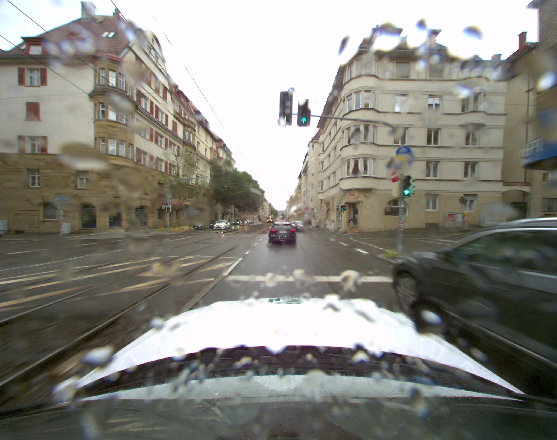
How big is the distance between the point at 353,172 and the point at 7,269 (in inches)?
849

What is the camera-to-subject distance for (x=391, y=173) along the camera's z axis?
354 inches

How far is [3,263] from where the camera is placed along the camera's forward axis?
264 inches

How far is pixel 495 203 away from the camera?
67.2ft

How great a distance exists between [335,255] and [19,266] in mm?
10655

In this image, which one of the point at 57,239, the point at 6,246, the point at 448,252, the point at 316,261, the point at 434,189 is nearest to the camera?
the point at 448,252

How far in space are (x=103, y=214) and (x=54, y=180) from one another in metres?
5.71

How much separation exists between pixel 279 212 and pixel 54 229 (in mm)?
23849

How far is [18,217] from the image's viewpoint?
20.6m

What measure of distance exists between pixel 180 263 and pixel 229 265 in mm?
1551

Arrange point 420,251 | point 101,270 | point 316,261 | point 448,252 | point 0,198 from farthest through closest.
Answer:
point 0,198 → point 316,261 → point 101,270 → point 420,251 → point 448,252

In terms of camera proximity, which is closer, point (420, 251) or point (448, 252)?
point (448, 252)

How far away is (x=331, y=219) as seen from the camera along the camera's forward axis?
27.9 metres

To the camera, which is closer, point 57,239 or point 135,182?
point 57,239

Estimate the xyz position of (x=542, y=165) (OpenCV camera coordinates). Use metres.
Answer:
(6.72, -1.35, 5.39)

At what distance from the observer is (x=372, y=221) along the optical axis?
20475 mm

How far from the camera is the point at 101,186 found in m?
20.5

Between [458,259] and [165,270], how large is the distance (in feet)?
21.1

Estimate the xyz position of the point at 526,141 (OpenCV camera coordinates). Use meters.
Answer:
(6.33, -1.99, 5.40)

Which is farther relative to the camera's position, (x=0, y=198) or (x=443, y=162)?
(x=0, y=198)

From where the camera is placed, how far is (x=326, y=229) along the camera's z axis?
1169 inches

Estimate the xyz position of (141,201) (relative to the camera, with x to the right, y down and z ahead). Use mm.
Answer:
(-16354, -1949, 24242)

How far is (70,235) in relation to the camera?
61.1 ft
